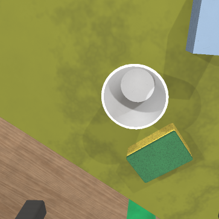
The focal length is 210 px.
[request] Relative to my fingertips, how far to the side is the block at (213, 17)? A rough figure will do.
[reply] right by 4 inches
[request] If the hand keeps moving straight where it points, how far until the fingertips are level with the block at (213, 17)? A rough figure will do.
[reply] 8 inches
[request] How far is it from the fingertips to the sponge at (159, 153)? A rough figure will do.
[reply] 10 inches
